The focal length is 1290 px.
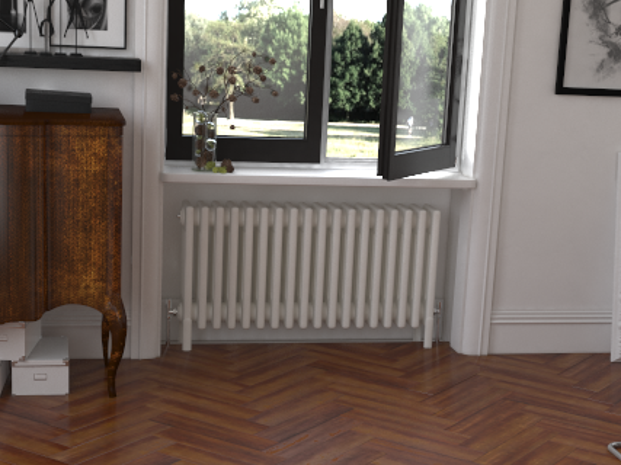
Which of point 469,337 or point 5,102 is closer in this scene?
point 5,102

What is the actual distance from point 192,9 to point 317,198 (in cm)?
115

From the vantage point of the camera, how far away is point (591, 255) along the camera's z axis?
6.62m

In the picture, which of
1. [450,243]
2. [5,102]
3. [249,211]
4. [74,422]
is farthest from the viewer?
[450,243]

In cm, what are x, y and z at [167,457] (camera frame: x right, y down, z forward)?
(-55, 86, 493)

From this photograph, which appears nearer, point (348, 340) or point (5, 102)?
point (5, 102)

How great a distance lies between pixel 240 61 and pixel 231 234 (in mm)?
844

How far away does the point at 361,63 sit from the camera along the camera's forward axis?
9.61 m

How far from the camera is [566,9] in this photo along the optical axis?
6.31 metres

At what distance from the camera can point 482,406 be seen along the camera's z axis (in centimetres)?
573

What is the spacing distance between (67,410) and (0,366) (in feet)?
1.32

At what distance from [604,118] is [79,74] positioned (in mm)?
2587

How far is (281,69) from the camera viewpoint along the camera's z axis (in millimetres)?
6410

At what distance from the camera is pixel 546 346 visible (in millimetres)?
6655

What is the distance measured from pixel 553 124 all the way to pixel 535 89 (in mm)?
200

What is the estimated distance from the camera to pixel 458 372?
6.23 metres

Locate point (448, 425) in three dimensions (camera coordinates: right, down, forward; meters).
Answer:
(0.59, 0.82, 5.45)

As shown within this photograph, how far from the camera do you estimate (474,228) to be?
21.2 ft

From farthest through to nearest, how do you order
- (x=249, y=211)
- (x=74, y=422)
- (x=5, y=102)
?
(x=249, y=211) → (x=5, y=102) → (x=74, y=422)

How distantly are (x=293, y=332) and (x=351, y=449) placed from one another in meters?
1.71

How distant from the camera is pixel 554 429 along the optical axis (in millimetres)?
5458

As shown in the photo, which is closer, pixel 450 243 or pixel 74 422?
pixel 74 422

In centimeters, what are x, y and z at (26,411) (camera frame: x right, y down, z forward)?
(-118, 75, 538)
